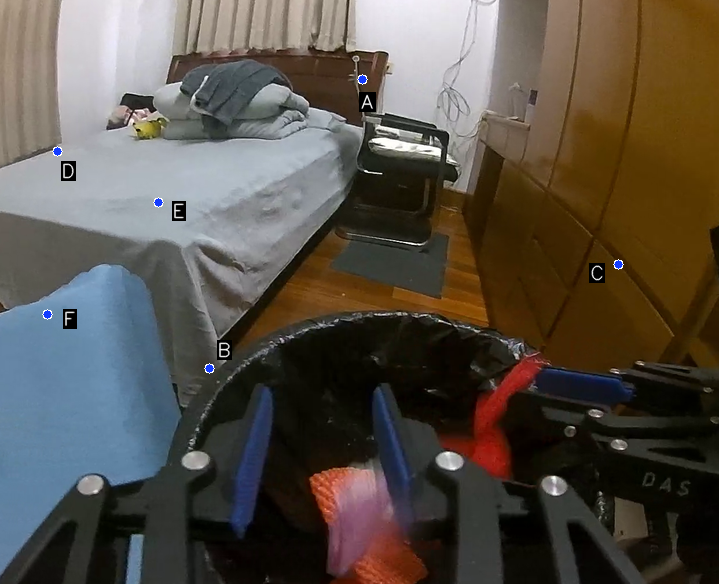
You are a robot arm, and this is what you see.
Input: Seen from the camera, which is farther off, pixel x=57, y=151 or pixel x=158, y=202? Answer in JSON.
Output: {"answer": "pixel x=57, y=151"}
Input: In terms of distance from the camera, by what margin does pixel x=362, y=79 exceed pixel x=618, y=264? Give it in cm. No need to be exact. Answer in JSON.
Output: {"answer_cm": 155}
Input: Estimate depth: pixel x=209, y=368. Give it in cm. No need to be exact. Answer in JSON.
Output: {"answer_cm": 74}
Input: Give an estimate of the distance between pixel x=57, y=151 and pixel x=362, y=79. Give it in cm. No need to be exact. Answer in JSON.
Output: {"answer_cm": 196}
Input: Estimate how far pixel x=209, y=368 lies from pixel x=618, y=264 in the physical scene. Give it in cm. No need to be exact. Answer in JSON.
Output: {"answer_cm": 89}
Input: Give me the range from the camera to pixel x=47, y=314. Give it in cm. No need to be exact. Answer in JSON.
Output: {"answer_cm": 28}
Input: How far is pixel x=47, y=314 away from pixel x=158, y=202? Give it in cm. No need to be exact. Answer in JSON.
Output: {"answer_cm": 49}
